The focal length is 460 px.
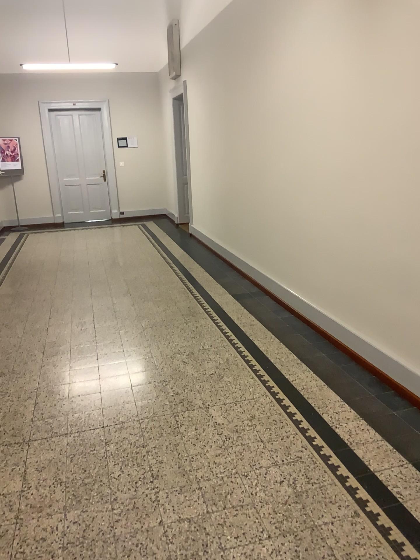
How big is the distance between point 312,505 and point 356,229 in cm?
184

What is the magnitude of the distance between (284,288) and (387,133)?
6.51ft

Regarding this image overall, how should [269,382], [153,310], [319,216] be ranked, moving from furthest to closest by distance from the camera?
[153,310]
[319,216]
[269,382]

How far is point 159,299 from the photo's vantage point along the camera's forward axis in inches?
188

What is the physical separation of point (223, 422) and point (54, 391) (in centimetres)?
116

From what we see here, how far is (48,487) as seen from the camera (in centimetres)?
218

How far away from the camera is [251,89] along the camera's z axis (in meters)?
4.80

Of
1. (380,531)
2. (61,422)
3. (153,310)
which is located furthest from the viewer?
(153,310)

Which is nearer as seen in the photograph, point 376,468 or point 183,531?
point 183,531

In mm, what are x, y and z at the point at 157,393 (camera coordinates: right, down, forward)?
(-330, 767, 2971)

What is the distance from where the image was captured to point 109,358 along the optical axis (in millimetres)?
3479

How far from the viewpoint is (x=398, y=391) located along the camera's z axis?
9.16 ft

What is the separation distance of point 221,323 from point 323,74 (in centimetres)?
214

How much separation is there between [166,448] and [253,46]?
12.8ft

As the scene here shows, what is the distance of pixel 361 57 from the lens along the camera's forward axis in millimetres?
2902

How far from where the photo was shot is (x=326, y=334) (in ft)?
12.2

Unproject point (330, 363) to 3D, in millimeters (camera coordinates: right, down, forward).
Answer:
(847, 624, 3246)

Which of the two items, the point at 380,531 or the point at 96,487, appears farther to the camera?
the point at 96,487

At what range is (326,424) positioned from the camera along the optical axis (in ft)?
8.37

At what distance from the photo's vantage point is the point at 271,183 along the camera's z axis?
14.8 ft

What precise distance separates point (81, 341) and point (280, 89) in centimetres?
276

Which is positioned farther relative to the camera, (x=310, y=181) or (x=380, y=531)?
(x=310, y=181)

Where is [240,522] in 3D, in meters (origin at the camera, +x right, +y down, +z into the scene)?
(0.13, 1.04, 1.93)
